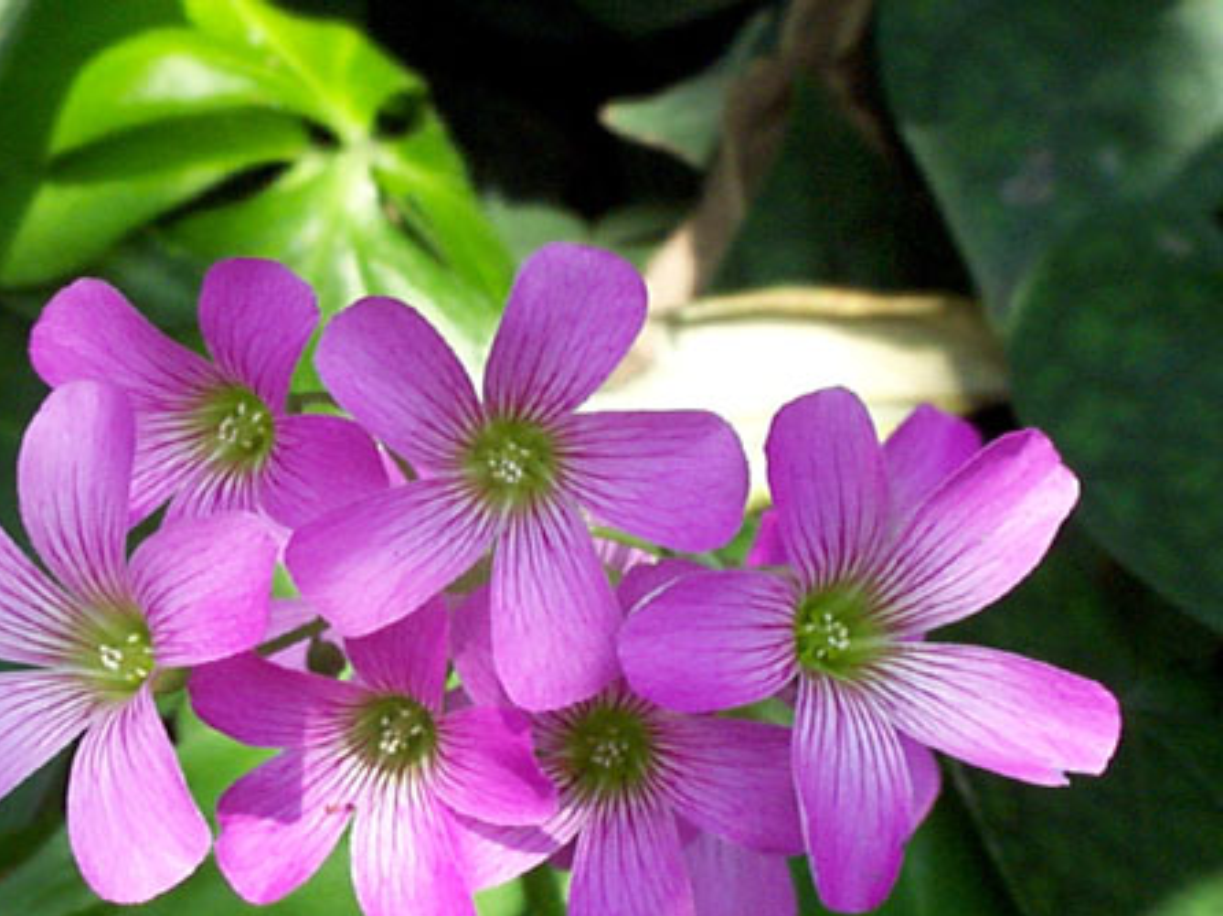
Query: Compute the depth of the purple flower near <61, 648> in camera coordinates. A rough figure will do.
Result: 9 centimetres.
